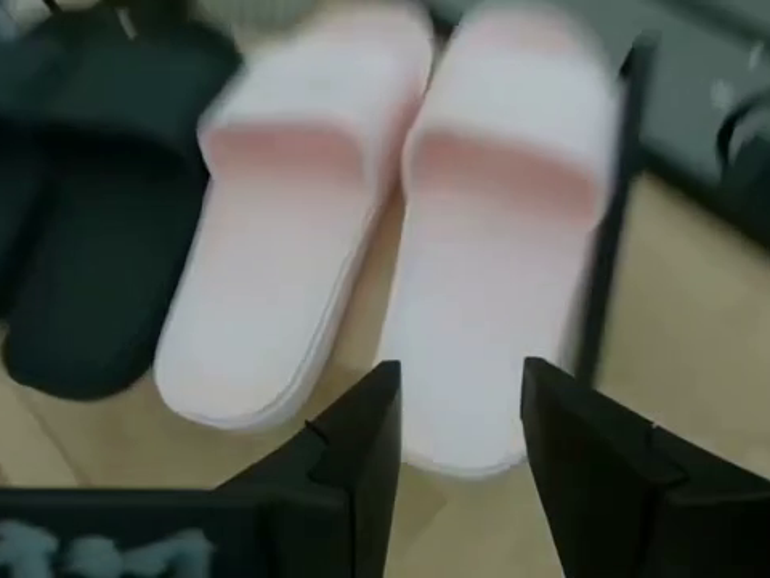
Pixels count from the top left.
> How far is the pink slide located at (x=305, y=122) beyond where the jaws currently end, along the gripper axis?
about 15.0 centimetres
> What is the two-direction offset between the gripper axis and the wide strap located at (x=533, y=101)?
right 4.5 centimetres, up 5.4 centimetres
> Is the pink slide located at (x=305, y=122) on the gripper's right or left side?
left
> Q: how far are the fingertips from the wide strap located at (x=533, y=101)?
about 16.8 centimetres
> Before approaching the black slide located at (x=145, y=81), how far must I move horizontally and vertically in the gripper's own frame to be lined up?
left 14.5 centimetres, up 6.4 centimetres
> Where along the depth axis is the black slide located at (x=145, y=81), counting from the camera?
about 26.1 centimetres
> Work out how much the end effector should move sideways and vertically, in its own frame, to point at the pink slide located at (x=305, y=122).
left 5.8 centimetres, up 4.5 centimetres
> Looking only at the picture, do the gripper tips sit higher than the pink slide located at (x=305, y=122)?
no
